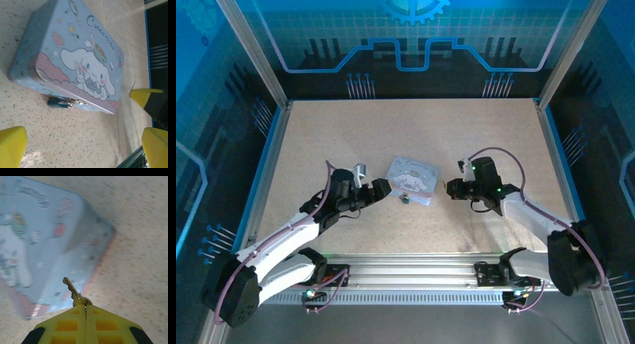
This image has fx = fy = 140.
Operator: i need the depth for the spot at (145,69)
Give it in cm. Answer in JSON.
Robot: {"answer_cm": 64.7}
Operator: Depth to the pale lilac tin near (75,52), please. Give it in cm. Answer in JSON.
Robot: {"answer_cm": 16.9}
Operator: distance from camera to the small teal padlock near (59,102), in cm? Answer in JSON.
Robot: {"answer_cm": 20.4}
Operator: distance from camera to the spot at (62,61), in cm? Answer in JSON.
Robot: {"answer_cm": 15.2}
Operator: Does the gap between the lens and the spot at (54,70) exceed 6.9 centimetres? Answer in JSON.
Robot: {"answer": true}
